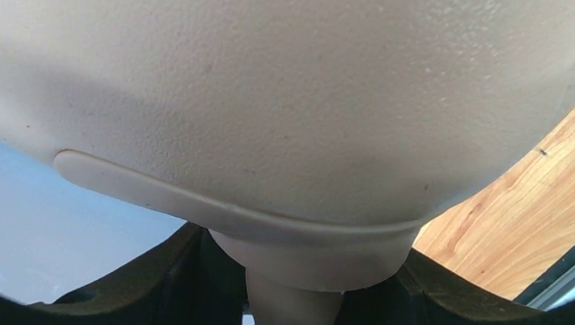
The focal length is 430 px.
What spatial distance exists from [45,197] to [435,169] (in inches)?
18.16

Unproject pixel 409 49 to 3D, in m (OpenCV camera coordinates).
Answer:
(0.016, -0.015, 0.055)

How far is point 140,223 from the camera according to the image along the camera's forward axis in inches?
17.62

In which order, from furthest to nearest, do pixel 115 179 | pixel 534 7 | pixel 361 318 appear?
pixel 361 318 > pixel 115 179 > pixel 534 7

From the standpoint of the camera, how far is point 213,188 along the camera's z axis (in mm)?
70

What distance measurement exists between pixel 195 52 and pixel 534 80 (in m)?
0.048

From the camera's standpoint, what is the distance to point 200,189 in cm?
7.1

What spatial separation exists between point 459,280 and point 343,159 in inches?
1.62

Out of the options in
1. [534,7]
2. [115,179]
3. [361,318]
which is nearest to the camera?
[534,7]

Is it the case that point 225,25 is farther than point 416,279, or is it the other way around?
point 416,279

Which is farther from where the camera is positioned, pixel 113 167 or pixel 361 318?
pixel 361 318

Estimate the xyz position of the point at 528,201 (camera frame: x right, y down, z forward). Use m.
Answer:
(0.191, 0.031, 0.329)

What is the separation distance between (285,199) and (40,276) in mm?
394

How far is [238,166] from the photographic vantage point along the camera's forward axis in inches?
2.63

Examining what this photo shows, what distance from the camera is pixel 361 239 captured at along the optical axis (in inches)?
3.07

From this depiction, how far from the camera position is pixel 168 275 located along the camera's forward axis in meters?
0.085

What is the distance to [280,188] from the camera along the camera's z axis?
0.068 metres

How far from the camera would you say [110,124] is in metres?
0.068

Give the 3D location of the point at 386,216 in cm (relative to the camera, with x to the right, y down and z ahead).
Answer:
(1.7, 0.9, 7.3)

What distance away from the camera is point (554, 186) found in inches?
12.48

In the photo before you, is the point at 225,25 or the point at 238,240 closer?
the point at 225,25

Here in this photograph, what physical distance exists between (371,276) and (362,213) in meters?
0.023
